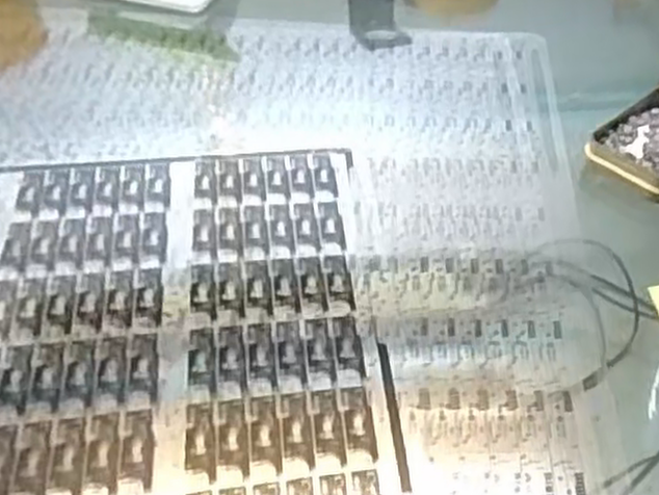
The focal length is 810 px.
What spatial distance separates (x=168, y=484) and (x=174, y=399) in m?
0.042

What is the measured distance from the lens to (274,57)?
57.3cm

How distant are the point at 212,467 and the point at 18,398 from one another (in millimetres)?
92

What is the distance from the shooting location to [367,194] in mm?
460

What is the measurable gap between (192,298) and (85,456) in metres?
0.093

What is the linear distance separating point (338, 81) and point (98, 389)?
0.272 m

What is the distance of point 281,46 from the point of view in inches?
23.10

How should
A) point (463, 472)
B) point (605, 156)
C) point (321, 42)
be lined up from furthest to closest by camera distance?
point (321, 42), point (605, 156), point (463, 472)

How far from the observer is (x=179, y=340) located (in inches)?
15.10

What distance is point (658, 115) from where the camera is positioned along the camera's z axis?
19.57 inches

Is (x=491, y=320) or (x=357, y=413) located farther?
(x=491, y=320)

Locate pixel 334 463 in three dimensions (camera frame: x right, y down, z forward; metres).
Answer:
(0.002, 0.088, 0.329)

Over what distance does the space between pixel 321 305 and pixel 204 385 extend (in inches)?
2.68

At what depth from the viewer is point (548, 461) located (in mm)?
321

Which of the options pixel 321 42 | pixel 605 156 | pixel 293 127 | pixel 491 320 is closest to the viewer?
pixel 491 320

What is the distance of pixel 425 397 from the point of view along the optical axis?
0.351m

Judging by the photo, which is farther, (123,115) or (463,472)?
(123,115)

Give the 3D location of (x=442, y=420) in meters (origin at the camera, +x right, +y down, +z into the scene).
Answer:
(0.048, 0.075, 0.342)

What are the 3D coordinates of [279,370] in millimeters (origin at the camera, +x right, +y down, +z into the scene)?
(-21, 55, 367)

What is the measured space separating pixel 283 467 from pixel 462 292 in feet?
0.423

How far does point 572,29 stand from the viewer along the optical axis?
788mm

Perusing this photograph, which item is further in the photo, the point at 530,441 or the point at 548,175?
the point at 548,175

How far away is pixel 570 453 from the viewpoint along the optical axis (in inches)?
12.75
